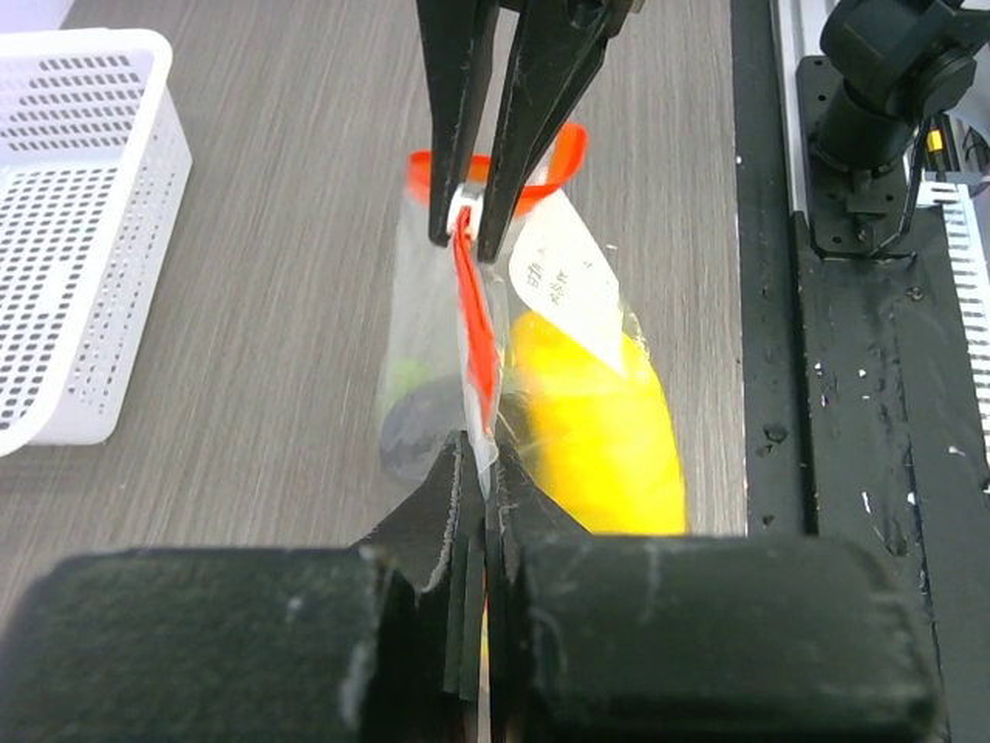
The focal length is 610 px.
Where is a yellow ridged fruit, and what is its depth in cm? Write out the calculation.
Pixel: (599, 421)
Edges: (531, 439), (667, 409)
Apparent size = √((667 − 531)² + (439 − 409)²) = 139 px
Real size ≈ 5.2 cm
Distance = focal length × real size ÷ apparent size = 610 × 5.2 ÷ 139 = 22.8 cm
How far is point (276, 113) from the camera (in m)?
0.57
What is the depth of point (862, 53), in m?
0.38
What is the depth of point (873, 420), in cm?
39.9
